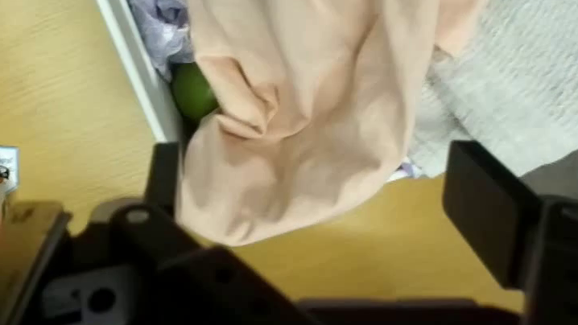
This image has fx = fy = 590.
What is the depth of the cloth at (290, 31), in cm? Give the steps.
True size ≈ 17.2 cm
Edges: (191, 31), (470, 31)
Size in pixels = 470 − 191 = 279 px
Distance = focal length × true size / size in pixels = 590 × 17.2 / 279 = 36.4 cm
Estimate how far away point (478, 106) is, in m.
0.367
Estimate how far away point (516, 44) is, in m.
0.361
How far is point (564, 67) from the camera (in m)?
0.356
